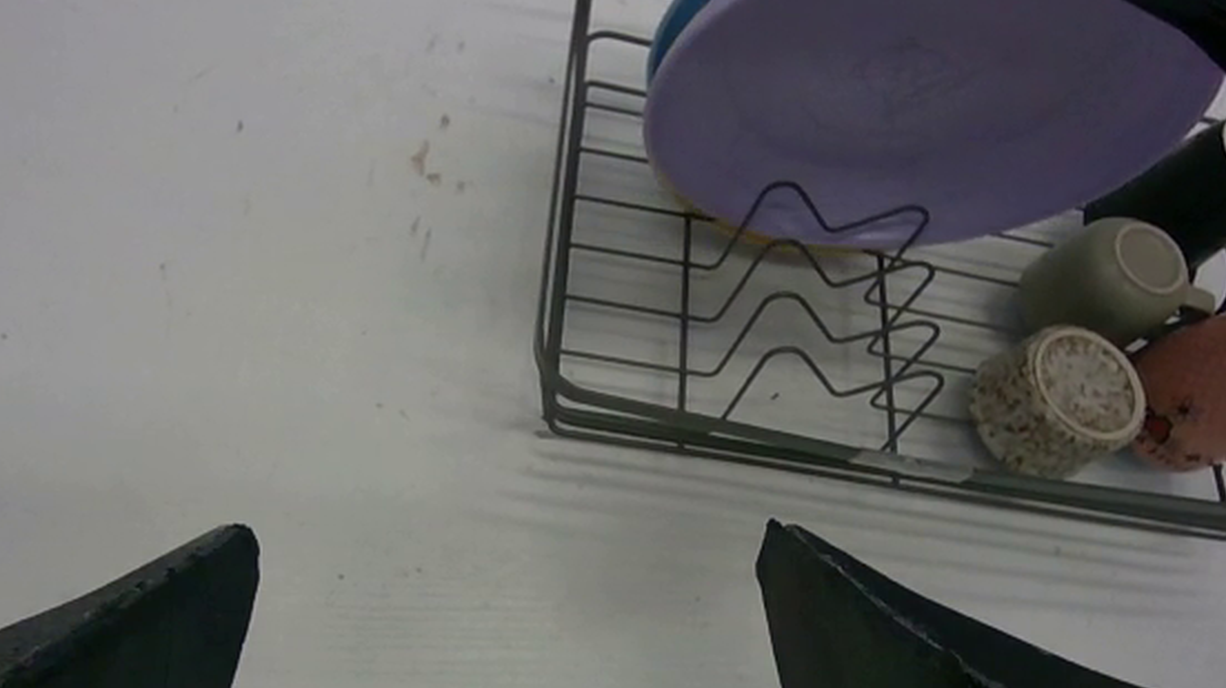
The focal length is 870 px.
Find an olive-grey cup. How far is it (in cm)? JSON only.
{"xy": [1118, 274], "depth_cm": 42.0}
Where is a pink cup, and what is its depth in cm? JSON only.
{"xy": [1193, 389], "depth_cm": 41.1}
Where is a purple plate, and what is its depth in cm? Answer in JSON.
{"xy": [933, 74], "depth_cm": 32.5}
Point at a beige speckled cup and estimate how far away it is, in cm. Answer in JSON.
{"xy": [1056, 398], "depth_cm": 40.3}
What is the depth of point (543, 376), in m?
0.417
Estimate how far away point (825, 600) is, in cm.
12.3
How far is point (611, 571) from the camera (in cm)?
40.0
